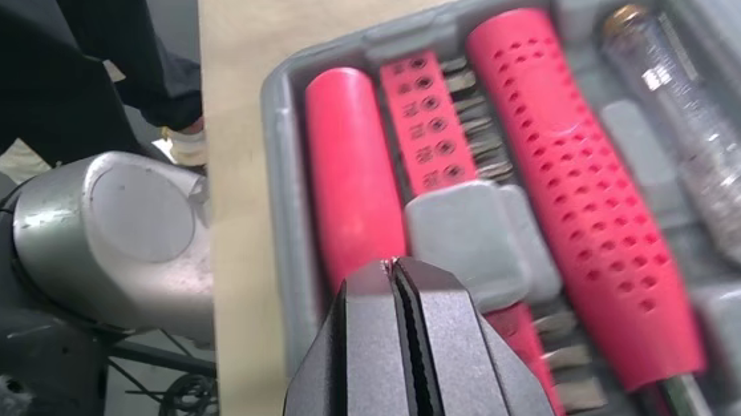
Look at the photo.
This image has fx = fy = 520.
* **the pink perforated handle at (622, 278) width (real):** 2 cm.
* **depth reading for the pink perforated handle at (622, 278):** 11 cm.
